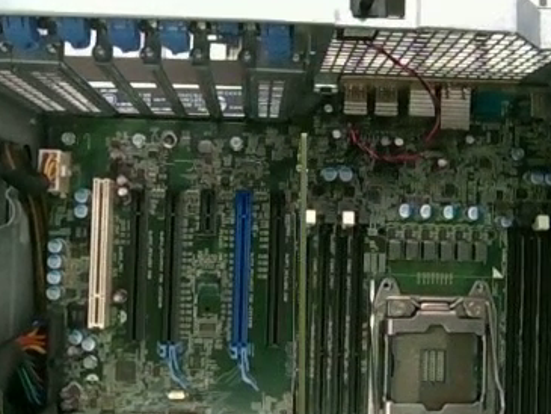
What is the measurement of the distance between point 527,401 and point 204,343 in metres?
0.196

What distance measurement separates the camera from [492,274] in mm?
357

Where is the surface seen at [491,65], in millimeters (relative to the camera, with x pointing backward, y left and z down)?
(-303, -109, -71)

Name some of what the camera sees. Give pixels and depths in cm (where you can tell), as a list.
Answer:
- open processor socket (435, 369): 35.1 cm
- ram (304, 248)

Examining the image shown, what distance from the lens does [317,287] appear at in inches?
13.86

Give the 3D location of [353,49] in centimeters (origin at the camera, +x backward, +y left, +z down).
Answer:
(-28.3, -3.7, -7.4)

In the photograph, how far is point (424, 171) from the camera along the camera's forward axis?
0.360m

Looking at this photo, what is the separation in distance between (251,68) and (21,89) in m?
0.123

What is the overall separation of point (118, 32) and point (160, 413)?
219 mm

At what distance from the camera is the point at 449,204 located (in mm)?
359

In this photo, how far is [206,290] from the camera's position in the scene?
1.153ft

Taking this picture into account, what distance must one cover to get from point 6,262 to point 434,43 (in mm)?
242

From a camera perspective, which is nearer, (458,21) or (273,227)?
(458,21)

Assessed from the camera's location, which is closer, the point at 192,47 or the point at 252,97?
the point at 192,47

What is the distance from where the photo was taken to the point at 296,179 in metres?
0.357

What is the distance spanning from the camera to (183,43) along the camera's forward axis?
0.791 ft

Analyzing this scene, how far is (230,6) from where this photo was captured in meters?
0.209

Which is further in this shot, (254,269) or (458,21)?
(254,269)
